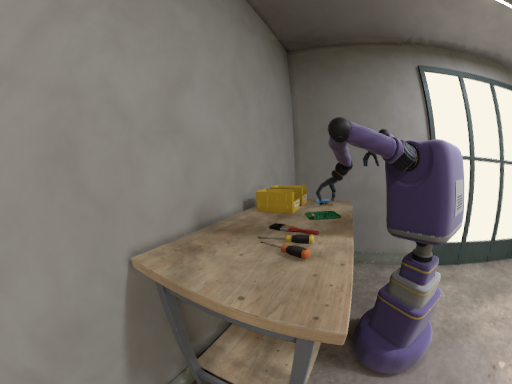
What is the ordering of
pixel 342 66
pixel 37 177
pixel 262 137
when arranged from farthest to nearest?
pixel 342 66 > pixel 262 137 > pixel 37 177

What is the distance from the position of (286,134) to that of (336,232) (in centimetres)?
147.2

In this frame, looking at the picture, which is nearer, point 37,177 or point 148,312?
point 37,177

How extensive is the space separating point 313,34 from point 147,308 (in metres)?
2.688

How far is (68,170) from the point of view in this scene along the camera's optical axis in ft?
1.177

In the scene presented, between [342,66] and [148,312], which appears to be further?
[342,66]

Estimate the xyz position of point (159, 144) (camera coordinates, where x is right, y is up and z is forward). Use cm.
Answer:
(-36.6, 18.0, 65.9)

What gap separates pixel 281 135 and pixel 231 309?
1726 millimetres

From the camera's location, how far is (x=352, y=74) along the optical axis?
1770mm

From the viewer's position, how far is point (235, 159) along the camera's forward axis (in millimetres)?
1136

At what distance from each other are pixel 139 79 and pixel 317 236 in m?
0.899

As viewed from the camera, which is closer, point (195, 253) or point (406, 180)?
point (195, 253)

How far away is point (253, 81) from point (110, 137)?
114.7cm

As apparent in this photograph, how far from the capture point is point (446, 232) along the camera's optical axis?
0.495 m

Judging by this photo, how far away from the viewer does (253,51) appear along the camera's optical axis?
128.4 cm

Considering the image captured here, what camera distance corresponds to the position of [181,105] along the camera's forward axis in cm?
73.7

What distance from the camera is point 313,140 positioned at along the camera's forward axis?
2121 millimetres

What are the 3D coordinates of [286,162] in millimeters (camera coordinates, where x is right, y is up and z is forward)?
(318, 307, 1989)

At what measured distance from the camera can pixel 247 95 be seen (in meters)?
1.233

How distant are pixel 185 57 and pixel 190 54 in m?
0.045

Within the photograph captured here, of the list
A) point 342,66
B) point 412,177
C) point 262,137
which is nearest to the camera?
point 412,177

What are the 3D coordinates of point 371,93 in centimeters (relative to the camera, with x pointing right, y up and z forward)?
(129.7, 110.6, 171.7)

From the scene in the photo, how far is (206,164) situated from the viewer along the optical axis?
2.986 ft
